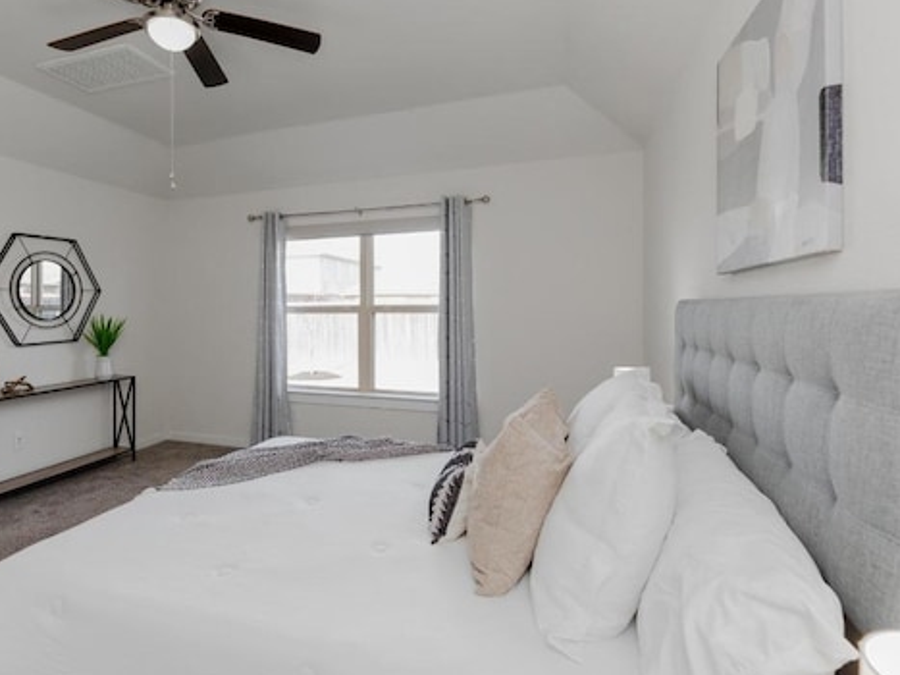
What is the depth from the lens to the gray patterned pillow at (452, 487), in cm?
164.3
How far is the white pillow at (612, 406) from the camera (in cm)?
168.4
